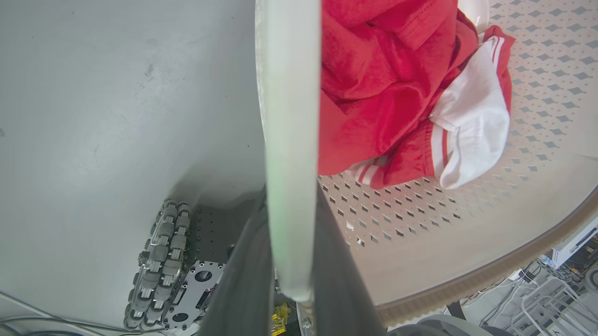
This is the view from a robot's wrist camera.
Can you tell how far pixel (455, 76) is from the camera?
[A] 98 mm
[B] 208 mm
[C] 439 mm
[B]
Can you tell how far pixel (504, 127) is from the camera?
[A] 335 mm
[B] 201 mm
[B]
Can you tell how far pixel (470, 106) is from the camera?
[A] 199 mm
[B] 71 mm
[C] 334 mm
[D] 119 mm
[A]
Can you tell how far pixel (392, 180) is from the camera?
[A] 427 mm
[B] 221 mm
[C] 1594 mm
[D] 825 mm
[B]
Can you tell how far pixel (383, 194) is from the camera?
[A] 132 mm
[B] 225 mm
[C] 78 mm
[B]
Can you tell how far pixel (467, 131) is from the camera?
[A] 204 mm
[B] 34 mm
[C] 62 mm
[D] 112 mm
[A]
